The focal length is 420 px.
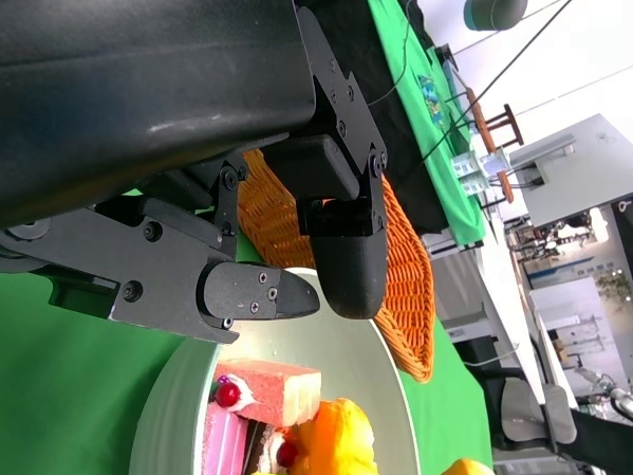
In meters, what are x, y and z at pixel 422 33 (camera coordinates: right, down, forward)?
(0.312, -0.604, 1.207)

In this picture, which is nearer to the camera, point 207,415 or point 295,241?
point 207,415

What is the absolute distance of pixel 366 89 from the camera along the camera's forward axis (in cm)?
89.8

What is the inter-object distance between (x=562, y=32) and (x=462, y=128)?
3.199 feet

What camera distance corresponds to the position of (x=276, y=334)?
12.89 inches

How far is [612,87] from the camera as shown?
1733 mm

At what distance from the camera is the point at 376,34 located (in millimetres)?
838

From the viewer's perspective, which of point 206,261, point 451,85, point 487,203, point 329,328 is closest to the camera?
point 206,261

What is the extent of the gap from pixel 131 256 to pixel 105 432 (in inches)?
7.34

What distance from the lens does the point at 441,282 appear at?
48.96 inches

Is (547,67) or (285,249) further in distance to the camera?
(547,67)

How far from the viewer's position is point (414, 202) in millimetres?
1013

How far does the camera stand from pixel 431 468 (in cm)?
52.9

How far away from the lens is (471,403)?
2.455ft

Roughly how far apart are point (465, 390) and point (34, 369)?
714 mm

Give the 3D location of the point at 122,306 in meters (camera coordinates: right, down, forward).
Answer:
(-0.038, 0.013, 0.081)

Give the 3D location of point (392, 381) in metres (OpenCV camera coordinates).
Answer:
(0.062, 0.116, 0.333)

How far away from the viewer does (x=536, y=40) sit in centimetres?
170.5

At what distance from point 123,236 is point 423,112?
917 mm

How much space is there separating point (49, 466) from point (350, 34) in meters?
0.863

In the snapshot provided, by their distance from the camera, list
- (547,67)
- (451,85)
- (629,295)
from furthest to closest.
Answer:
(629,295) → (547,67) → (451,85)

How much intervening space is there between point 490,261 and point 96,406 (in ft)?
4.021
